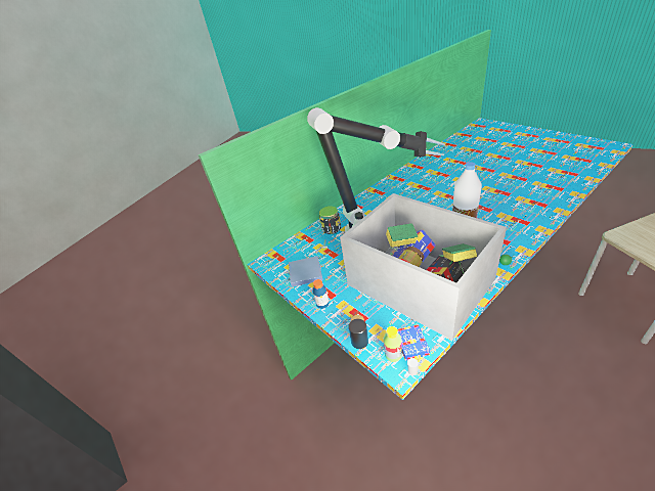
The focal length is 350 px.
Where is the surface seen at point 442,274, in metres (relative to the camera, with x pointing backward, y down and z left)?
(-1.097, 0.091, -0.361)

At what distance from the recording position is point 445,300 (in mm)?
947

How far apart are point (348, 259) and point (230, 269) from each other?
1874mm

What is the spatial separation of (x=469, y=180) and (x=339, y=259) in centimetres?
54.7

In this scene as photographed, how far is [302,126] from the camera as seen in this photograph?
1345 millimetres

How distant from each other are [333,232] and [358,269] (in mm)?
375

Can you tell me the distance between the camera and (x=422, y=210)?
3.971 feet

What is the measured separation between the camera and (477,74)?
6.582 ft

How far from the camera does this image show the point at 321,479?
158.5 centimetres

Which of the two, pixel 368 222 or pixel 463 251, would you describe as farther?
pixel 368 222

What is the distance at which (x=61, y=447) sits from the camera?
1396 mm

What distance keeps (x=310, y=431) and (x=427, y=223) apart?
4.000 feet

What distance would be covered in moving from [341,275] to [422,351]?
428 millimetres

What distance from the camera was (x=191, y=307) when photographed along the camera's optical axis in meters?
2.558

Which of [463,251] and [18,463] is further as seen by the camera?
[18,463]

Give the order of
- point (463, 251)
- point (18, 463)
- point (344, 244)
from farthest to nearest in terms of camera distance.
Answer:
point (18, 463) > point (344, 244) > point (463, 251)

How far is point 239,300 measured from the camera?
2542 mm

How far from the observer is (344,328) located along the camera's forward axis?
111.4 centimetres

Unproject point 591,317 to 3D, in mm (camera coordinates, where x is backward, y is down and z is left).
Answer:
(-2012, 415, -1516)

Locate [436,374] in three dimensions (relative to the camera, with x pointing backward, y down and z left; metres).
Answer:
(-1.885, 0.698, -0.587)

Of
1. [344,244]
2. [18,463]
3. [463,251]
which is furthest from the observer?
[18,463]

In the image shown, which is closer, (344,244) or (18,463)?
(344,244)

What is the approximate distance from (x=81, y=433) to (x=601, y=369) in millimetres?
2506
